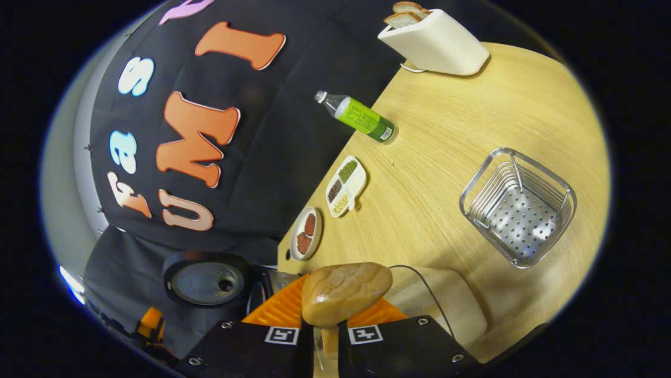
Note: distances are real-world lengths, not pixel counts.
| point <394, 258> to point <234, 267> straight line | 356 millimetres. |
| point <322, 195> to point <392, 77> straight line | 554 millimetres. |
| range to point <394, 258> | 316 millimetres. |
| distance from point <194, 129> to point <276, 234> | 681 millimetres. |
| point <234, 267> camera depth | 375 millimetres. |
| which nearer point <194, 129> vs point <276, 234> | Point <194, 129>. |
| depth reading for point <392, 77> | 543 millimetres. |
